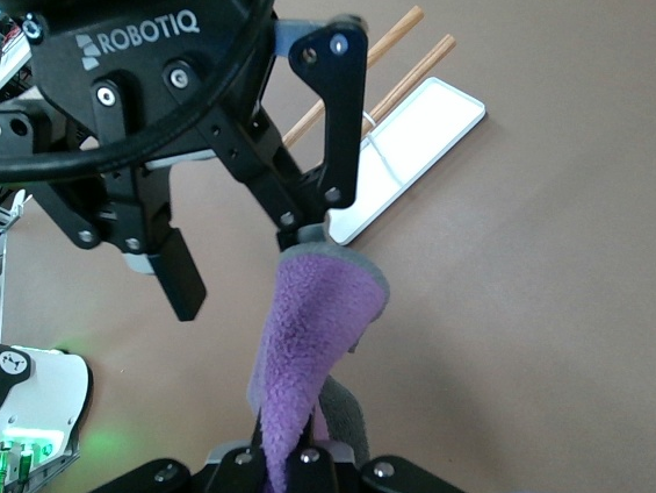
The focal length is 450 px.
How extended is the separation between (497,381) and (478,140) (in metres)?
0.27

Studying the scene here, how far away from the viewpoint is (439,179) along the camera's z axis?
20.68 inches

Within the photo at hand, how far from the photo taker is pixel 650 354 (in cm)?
35.8

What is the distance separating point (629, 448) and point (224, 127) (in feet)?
1.23

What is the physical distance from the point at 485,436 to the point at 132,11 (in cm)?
39.9

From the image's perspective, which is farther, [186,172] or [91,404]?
[186,172]

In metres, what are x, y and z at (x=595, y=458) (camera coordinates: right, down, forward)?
(0.207, 0.165, 0.347)

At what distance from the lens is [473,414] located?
1.318 feet

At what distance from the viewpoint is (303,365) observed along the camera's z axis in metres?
0.15

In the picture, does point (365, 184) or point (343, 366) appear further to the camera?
point (365, 184)

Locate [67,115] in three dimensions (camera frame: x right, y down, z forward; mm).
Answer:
(-91, -46, 155)

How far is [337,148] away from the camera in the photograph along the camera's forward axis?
0.575 ft

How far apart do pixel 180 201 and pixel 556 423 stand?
628mm

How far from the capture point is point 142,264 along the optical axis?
0.20 metres

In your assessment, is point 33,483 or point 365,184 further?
point 33,483

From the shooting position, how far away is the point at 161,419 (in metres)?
0.58

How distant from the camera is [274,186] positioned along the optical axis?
0.18 m
